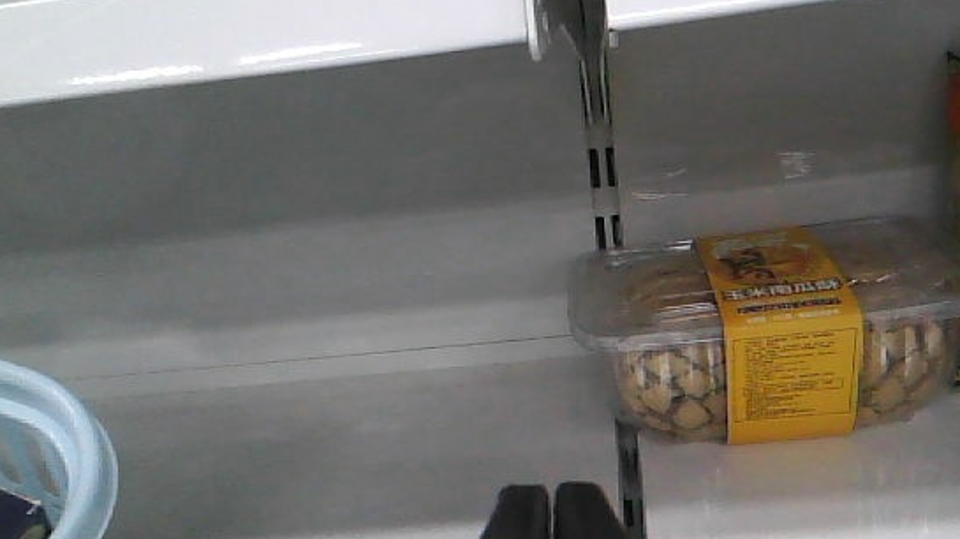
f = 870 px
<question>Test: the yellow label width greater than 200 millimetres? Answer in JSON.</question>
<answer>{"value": false}</answer>
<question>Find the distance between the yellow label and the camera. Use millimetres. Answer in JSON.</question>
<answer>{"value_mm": 474}</answer>
